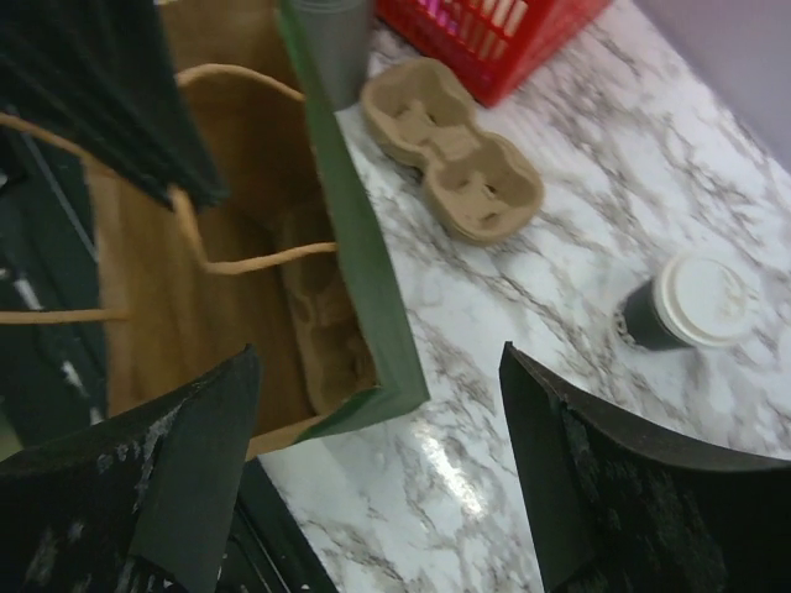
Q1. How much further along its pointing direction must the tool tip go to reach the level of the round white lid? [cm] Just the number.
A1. 18.0

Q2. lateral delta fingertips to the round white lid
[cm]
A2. right 26.8

